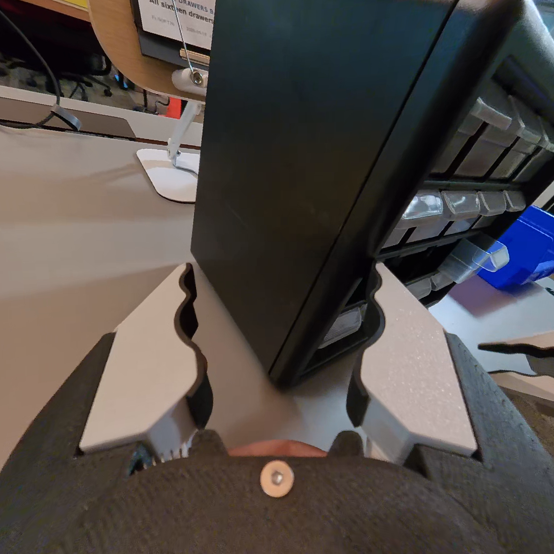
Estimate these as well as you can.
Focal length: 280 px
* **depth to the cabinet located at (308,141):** 133 mm
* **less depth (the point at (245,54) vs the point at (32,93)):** The point at (245,54)
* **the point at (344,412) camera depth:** 203 mm
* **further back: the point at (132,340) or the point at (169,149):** The point at (169,149)
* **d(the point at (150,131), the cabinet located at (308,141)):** 526 mm
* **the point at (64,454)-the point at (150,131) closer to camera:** The point at (64,454)
